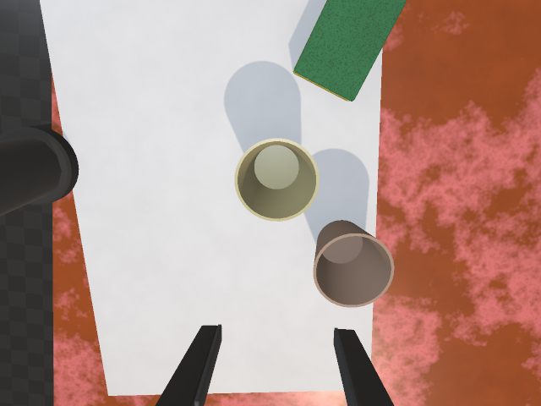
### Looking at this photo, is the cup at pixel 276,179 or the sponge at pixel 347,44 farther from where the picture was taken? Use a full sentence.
Looking at the cup at pixel 276,179 and the sponge at pixel 347,44, the one further back is the cup.

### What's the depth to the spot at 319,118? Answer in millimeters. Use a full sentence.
The distance from the camera to the spot at 319,118 is 439 millimeters.

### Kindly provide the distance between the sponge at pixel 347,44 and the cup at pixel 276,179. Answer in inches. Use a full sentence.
The vector from the sponge at pixel 347,44 to the cup at pixel 276,179 has a length of 6.4 inches.

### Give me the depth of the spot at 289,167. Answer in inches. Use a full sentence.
From the viewpoint of this photo, the spot at 289,167 is 17.7 inches away.

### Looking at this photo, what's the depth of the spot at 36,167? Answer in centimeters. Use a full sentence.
In this image, the depth of the spot at 36,167 is roughly 39.4 centimeters.

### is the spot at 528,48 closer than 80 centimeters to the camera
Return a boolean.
true

